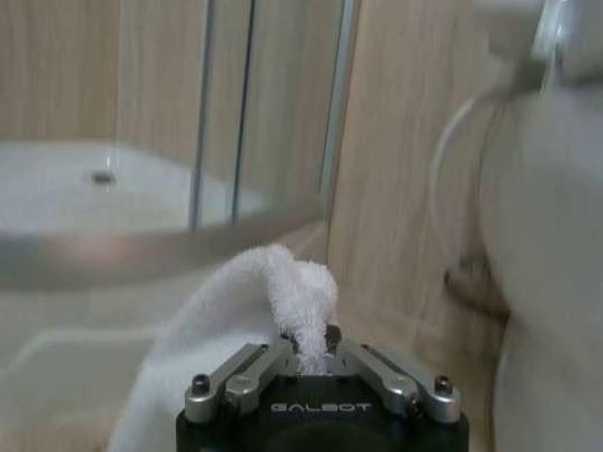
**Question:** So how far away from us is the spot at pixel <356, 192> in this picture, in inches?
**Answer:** 36.3 inches

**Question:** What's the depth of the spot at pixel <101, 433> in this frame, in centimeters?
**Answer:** 47.1 centimeters

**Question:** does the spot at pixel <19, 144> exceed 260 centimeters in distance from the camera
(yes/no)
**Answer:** no

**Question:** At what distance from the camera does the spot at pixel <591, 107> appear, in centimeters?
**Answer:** 28.5 centimeters

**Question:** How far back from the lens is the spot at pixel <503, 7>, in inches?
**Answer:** 13.5 inches

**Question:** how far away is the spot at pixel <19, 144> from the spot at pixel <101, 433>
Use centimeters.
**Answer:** 89.3 centimeters

